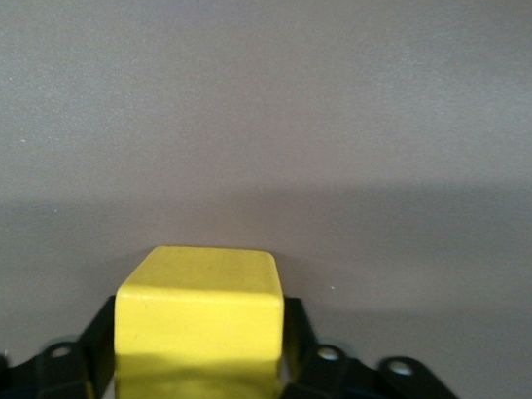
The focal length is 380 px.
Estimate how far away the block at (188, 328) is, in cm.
11.4
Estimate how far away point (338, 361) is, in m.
0.109
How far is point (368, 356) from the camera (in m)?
0.158
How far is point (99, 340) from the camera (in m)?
0.122
